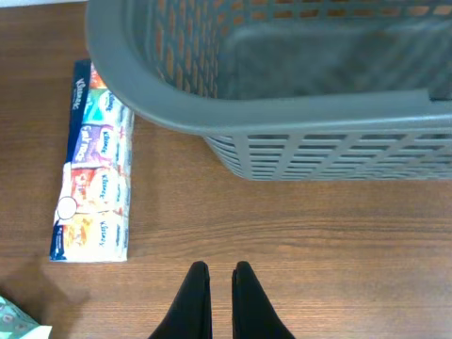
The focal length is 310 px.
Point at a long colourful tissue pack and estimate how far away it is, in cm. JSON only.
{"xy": [89, 239], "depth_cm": 34.2}
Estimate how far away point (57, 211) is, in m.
0.354
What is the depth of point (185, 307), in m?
0.066
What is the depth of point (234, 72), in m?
0.422
